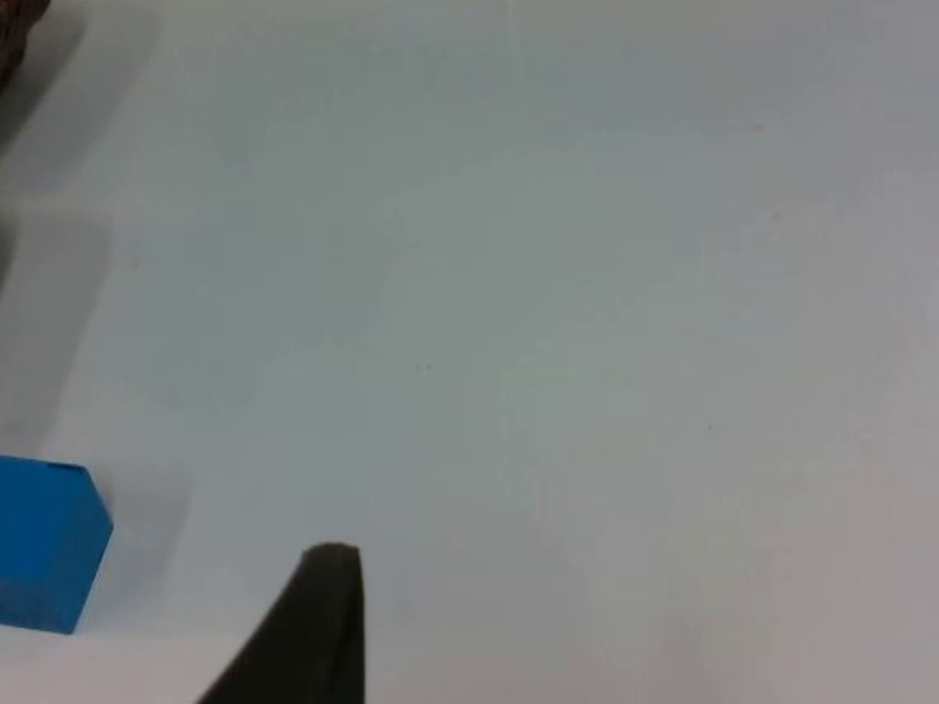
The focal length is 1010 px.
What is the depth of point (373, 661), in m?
0.396
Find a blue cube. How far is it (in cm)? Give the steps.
Pixel: (17, 540)
Edge pixels: (3, 623), (28, 459)
Apparent size = sqrt((28 - 3)^2 + (623 - 459)^2) = 166 px
Actual size ≈ 6.5 cm
Depth = focal length * actual size / apparent size = 1010 * 6.5 / 166 = 39.5 cm
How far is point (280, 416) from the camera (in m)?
0.472
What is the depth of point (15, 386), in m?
0.487
